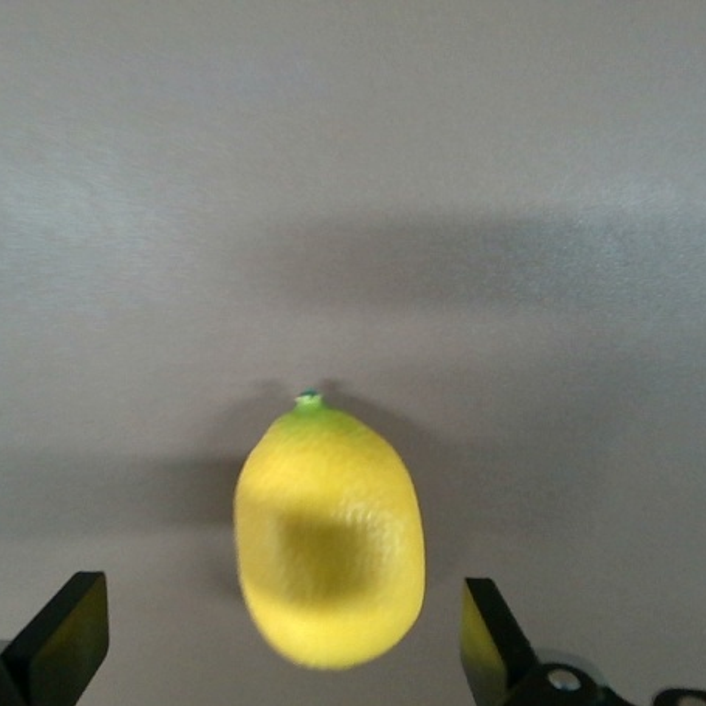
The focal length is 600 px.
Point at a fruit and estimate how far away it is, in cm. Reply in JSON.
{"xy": [331, 537], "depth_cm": 18.2}
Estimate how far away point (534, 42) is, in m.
0.20
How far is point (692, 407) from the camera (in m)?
0.23
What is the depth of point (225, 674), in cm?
24.8
